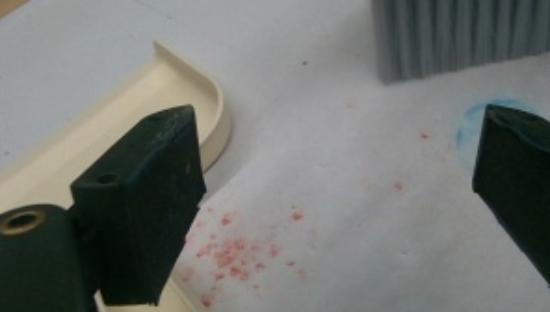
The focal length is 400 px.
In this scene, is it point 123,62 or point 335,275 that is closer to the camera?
point 335,275

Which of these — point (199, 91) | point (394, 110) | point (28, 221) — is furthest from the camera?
point (199, 91)

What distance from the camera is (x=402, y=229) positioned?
0.521 ft

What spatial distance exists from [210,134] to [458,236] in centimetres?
11.7

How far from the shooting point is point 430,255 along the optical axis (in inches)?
5.90

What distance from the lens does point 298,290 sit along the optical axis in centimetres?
15.8

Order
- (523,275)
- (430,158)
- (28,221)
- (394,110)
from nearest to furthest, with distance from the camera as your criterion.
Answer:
(28,221)
(523,275)
(430,158)
(394,110)

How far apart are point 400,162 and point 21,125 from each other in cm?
23.5

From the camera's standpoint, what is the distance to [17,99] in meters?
0.289

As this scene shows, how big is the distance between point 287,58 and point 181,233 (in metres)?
0.160

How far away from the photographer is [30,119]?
27.1 cm

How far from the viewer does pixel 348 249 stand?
0.161 metres

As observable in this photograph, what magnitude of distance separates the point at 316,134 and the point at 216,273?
0.262 feet

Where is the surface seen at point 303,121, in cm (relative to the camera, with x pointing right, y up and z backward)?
(1.5, 1.8, -20.6)

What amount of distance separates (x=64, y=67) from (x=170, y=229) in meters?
0.249

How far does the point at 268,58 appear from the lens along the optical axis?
0.796 feet

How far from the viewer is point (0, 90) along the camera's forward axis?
0.987ft

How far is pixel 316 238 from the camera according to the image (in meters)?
0.168

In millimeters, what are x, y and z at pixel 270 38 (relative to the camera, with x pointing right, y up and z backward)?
(-2, 74, -254)

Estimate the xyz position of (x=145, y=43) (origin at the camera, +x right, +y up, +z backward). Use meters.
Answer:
(-0.087, 0.077, -0.288)

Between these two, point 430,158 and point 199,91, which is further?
point 199,91

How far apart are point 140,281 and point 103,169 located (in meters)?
0.023

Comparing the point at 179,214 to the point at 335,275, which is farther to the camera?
the point at 335,275
